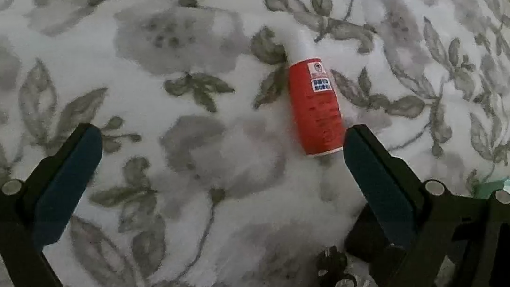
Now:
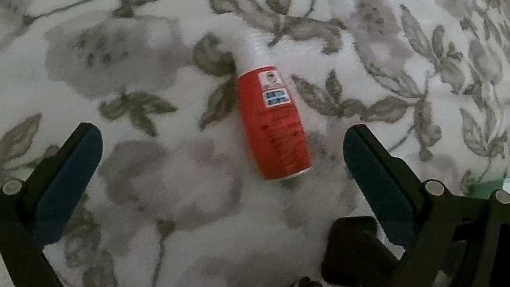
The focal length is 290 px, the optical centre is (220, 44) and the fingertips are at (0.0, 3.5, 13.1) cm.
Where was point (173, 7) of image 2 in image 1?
[233, 1]
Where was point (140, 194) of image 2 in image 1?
[198, 163]
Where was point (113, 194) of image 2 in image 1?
[173, 163]
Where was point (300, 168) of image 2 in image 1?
[337, 146]
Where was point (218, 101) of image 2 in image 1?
[270, 86]
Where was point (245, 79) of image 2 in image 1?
[296, 67]
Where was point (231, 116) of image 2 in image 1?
[280, 99]
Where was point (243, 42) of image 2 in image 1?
[294, 36]
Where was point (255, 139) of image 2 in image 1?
[302, 118]
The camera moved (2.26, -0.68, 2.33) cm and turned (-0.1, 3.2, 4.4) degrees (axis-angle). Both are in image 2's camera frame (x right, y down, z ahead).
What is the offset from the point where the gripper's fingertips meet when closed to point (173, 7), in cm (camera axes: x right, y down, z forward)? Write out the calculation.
In image 1: (233, 1)
Lens distortion: small
Corrected for the turn = (233, 1) rotated by (0.1, -3.2, -4.4) degrees = (213, 0)
Parallax in x = 213 − 173 = 40 px
Pixels from centre = 213 − 220 = -7 px
Depth = (focal length × move right − pixels from centre × move ahead) / parallax = (290 × 2.26 − (-7) × 2.33) / 40 = (655.4 − (-16.31)) / 40 = 671.71 / 40 = 16.8 cm
Right of the camera = (x − centre x) × depth / focal length = (173 − 220) × 16.8 / 290 = -2.7 cm
Down from the camera = (y − centre y) × depth / focal length = (7 − 44) × 16.8 / 290 = -2.1 cm
Offset = (right, down, depth) − fingertips = (-2.7, -2.1, 16.8) − (0.0, 3.5, 13.1) = (-2.7, -5.6, 3.7) cm
Would the fingertips close on that exact spot? no
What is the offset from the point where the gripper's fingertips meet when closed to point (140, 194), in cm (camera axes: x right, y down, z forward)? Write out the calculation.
In image 1: (198, 163)
Lens distortion: too large to triangulate
Depth ≈ 11.9 cm
Right of the camera ≈ -3.7 cm
Down from the camera ≈ 7.0 cm
Offset = (right, down, depth) − fingertips = (-3.7, 7.0, 11.9) − (0.0, 3.5, 13.1) = (-3.7, 3.5, -1.2) cm
Would the fingertips close on that exact spot? no
